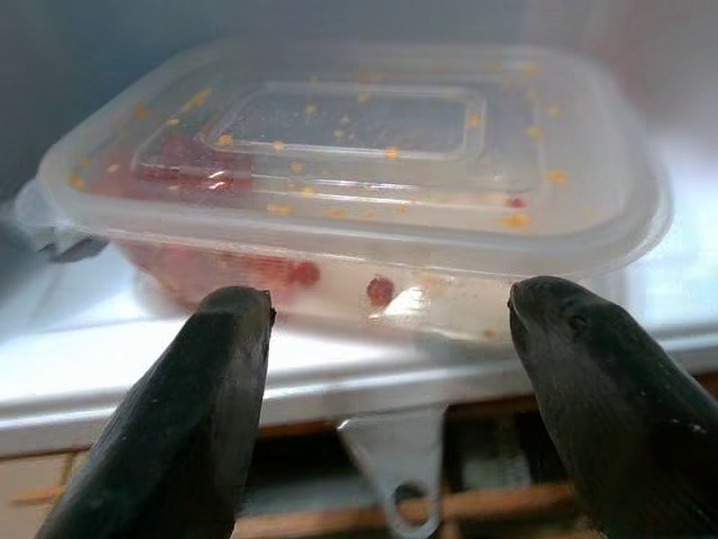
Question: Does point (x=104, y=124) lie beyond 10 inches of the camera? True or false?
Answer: false

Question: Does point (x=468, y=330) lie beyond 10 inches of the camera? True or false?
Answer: false

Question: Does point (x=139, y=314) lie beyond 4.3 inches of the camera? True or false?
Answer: true

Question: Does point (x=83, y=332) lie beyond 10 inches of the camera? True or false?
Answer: false

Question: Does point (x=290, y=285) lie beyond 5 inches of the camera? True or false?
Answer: true

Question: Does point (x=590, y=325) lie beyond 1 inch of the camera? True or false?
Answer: true

